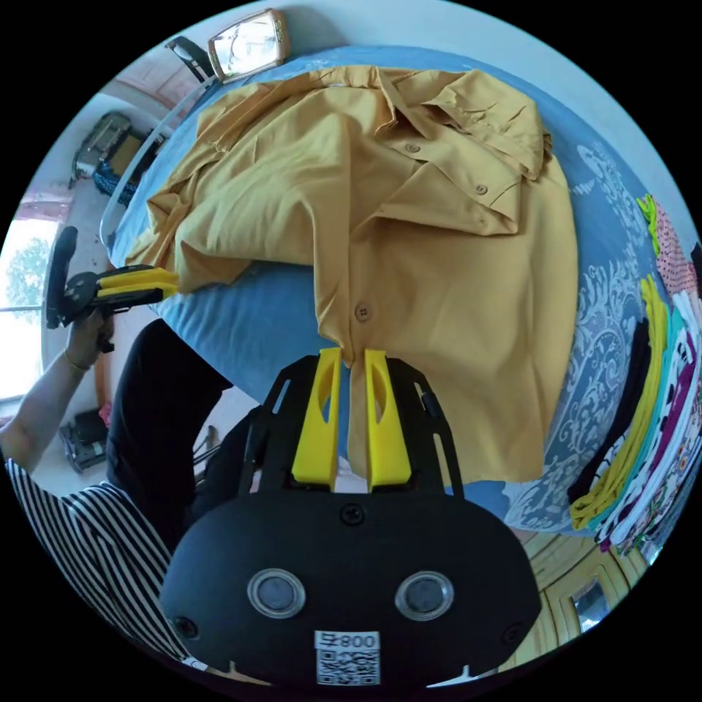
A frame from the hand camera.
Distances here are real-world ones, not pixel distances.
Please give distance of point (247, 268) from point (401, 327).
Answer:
17.1 cm.
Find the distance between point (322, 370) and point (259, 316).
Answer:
12.8 cm.
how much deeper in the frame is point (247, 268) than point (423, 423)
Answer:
11.5 cm.
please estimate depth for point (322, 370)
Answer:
9.8 cm.
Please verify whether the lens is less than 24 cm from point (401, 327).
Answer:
Yep.
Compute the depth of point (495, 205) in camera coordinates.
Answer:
13.1 cm.
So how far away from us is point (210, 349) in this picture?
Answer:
20.3 cm.
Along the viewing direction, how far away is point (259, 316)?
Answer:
18.7 cm.
